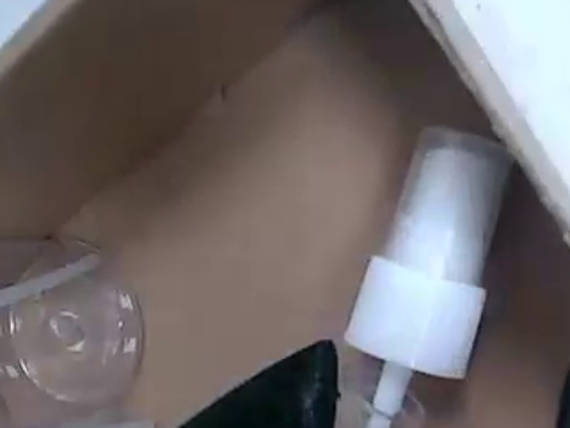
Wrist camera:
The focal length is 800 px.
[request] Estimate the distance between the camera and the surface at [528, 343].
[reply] 157 millimeters
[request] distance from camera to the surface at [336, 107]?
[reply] 178 millimeters
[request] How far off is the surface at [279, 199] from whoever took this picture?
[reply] 184 millimeters
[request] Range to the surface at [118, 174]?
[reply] 200 millimeters
